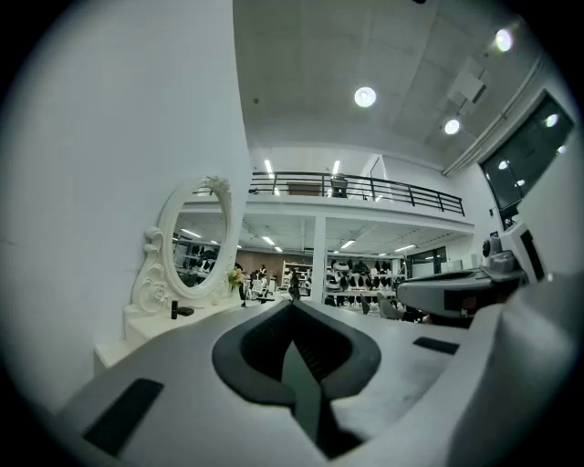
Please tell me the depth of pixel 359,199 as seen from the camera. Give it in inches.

About 128 inches.

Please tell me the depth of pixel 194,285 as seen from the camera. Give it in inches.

About 25 inches.

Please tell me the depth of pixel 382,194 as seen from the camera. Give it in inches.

About 128 inches.

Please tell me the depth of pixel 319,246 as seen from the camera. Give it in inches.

About 110 inches.

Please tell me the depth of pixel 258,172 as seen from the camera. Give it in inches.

About 144 inches.

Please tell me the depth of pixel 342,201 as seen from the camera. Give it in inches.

About 117 inches.

